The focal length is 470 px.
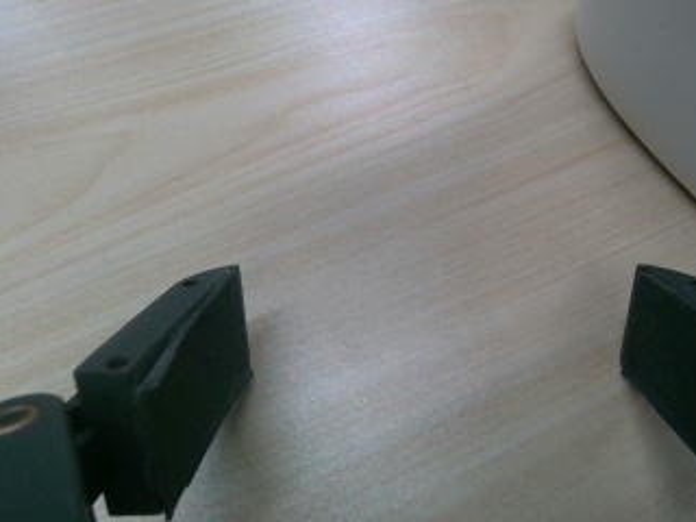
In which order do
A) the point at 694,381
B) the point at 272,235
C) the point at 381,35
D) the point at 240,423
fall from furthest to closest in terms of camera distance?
the point at 381,35 → the point at 272,235 → the point at 240,423 → the point at 694,381

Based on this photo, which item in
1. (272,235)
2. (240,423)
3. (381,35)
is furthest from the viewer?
(381,35)

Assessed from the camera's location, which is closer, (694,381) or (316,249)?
(694,381)

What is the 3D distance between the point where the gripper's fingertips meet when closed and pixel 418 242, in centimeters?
1.5

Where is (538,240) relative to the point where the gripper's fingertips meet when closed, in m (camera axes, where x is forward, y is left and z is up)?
(0.006, -0.030, 0.013)

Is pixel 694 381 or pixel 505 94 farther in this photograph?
pixel 505 94

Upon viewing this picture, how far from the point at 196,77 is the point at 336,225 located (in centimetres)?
7.1

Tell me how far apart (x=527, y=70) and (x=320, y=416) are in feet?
0.400

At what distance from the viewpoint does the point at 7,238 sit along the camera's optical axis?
0.424 ft

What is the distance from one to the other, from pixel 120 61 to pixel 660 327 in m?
0.168

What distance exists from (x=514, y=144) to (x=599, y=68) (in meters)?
0.041

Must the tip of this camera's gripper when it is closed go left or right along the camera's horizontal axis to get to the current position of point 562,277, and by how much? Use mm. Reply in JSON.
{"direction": "right", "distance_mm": 34}

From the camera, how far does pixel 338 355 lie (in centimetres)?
10.8

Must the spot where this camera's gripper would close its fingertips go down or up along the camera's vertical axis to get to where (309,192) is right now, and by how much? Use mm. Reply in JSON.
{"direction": "up", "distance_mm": 26}

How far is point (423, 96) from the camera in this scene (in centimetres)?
14.3

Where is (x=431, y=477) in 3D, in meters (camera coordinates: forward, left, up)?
(0.095, -0.017, -0.044)

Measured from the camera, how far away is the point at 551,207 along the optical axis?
0.402ft

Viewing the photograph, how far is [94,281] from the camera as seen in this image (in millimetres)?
122

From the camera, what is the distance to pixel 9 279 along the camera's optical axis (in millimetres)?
124

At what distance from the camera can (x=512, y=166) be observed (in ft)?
0.425

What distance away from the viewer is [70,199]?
0.134 meters

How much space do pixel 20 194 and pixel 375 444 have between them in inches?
4.55

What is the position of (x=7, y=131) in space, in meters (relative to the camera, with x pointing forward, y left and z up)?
(0.146, 0.099, 0.038)

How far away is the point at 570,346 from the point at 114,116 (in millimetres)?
143

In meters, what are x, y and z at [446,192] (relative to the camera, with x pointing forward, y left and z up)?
(0.127, -0.027, 0.019)

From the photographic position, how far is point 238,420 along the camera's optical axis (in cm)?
10.3

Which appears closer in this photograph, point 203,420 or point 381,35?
point 203,420
